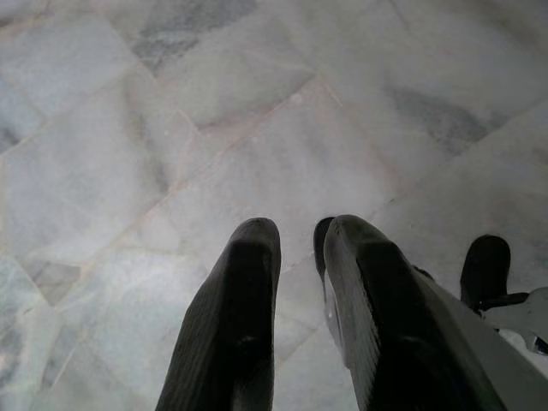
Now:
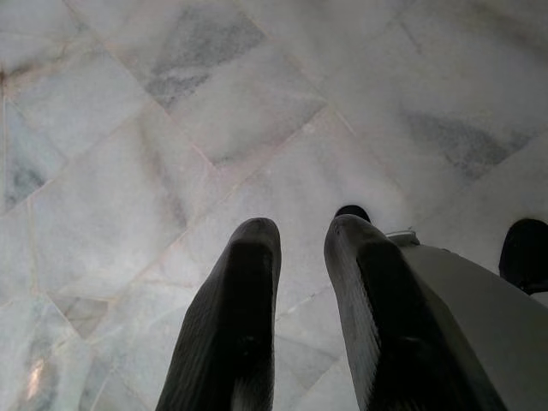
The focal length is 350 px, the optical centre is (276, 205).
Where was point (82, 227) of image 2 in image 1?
[57, 189]
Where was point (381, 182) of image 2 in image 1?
[365, 154]
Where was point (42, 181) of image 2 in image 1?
[16, 140]
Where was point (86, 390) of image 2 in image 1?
[52, 360]
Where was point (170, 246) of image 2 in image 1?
[150, 211]
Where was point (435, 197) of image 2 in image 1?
[417, 171]
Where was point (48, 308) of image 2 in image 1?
[15, 273]
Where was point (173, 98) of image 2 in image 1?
[160, 61]
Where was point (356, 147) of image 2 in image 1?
[342, 119]
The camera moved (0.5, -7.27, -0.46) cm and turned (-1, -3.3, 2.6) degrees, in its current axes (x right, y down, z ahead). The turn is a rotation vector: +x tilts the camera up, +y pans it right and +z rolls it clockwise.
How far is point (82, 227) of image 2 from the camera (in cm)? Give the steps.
Match in image 1: (57, 189)
Lens distortion: small
Corrected for the turn = (57, 189) rotated by (1, 3.3, -2.6) degrees = (83, 193)
Disparity in y = 193 − 227 = -34 px
Pixels from centre = 193 − 205 = -12 px
Depth = (focal length × move down − pixels from centre × move ahead) ÷ disparity = (350 × (-7.27) − (-12) × (-0.46)) ÷ (-34) = (-2544.5 − 5.52) ÷ (-34) = -2550.02 ÷ (-34) = 75.0 cm
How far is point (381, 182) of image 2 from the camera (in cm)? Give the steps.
Match in image 1: (365, 154)
Lens distortion: small
Corrected for the turn = (365, 154) rotated by (1, 3.3, -2.6) degrees = (384, 142)
Disparity in y = 142 − 182 = -40 px
Pixels from centre = 142 − 205 = -63 px
Depth = (focal length × move down − pixels from centre × move ahead) ÷ disparity = (350 × (-7.27) − (-63) × (-0.46)) ÷ (-40) = (-2544.5 − 28.98) ÷ (-40) = -2573.48 ÷ (-40) = 64.3 cm
